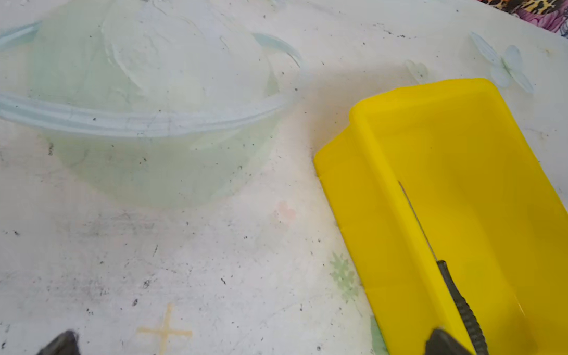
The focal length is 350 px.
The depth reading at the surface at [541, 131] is 0.501 m.
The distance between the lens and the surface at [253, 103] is 0.303 m.
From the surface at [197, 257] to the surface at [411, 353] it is 0.162 m.
